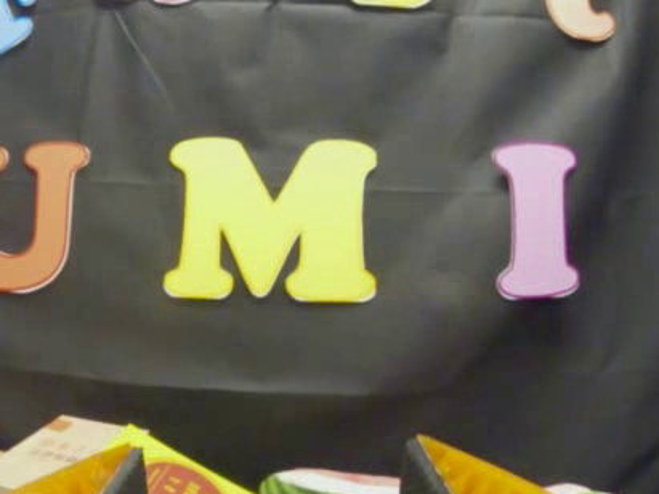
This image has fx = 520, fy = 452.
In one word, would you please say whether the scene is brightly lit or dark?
Bright
How far off is the pale flat box near x=45, y=453 from whoever took this picture? In mm, please. Reply in plain English.
The range from the camera to the pale flat box near x=45, y=453 is 593 millimeters.
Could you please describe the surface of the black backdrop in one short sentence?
The black backdrop is plain, with visible creases and wrinkles.
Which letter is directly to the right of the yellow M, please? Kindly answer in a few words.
The purple letter I
Can you tell if point x=183, y=29 is more than 2000 millimeters away from the camera?
no
Work out how far point x=246, y=210 is from the camera's viewpoint. In mm, please. Reply in plain English.
Seen from the camera, point x=246, y=210 lies at a depth of 823 millimeters.
Checking: how far is the pale flat box near x=45, y=453 from point x=536, y=188? In mm, please. Reply in plain English.
The real-world distance between the pale flat box near x=45, y=453 and point x=536, y=188 is approximately 888 millimeters.
